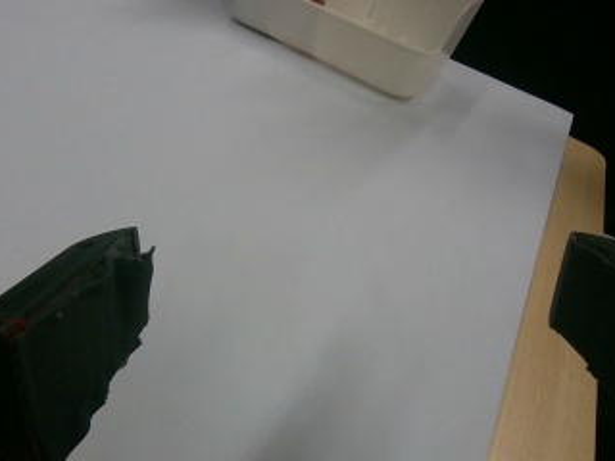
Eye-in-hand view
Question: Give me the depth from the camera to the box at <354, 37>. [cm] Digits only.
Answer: 37.4

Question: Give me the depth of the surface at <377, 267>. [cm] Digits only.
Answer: 23.8

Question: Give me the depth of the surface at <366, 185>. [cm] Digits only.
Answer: 29.1

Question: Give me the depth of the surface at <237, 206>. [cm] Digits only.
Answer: 24.4

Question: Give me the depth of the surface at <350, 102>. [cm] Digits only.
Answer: 37.1

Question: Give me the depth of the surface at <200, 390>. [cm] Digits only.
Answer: 16.6

